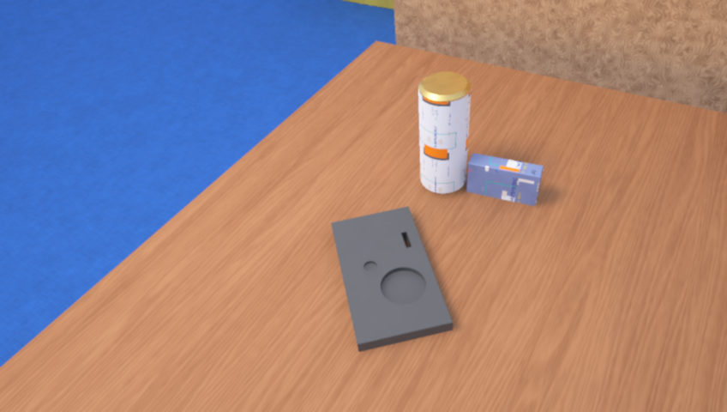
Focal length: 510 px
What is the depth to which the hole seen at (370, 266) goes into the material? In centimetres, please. 0.3cm
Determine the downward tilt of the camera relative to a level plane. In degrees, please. 44°
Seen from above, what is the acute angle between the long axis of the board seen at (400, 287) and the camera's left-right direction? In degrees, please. 79°
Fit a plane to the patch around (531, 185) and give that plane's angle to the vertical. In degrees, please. 0°
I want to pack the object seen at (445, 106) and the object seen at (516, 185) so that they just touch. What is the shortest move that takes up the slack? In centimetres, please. 0.5cm
